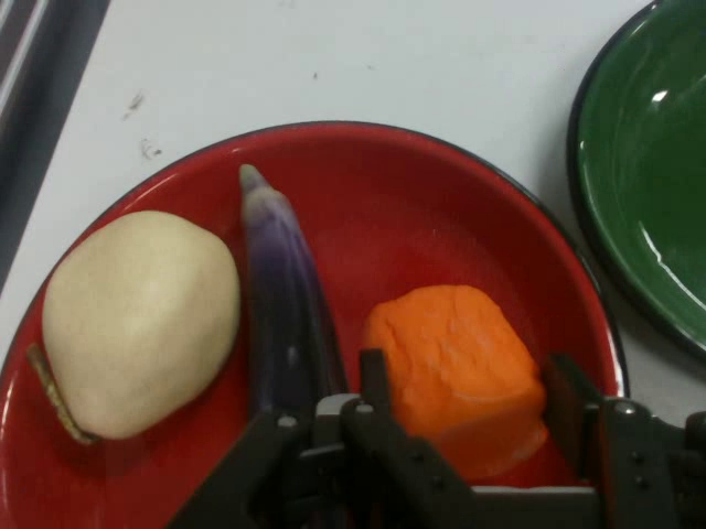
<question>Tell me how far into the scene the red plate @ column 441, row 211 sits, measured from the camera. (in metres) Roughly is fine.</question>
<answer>That's 0.29 m.</answer>
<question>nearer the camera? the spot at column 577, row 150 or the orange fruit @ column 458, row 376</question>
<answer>Closer: the orange fruit @ column 458, row 376</answer>
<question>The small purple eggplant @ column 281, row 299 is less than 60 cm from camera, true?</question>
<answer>Yes</answer>
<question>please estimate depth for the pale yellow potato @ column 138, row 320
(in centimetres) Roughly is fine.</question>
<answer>The pale yellow potato @ column 138, row 320 sits about 24 cm away.</answer>
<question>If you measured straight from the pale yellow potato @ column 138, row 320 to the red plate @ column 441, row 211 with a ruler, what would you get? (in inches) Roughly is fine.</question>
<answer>Roughly 5 in in a straight line.</answer>
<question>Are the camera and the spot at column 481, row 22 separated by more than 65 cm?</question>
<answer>No</answer>
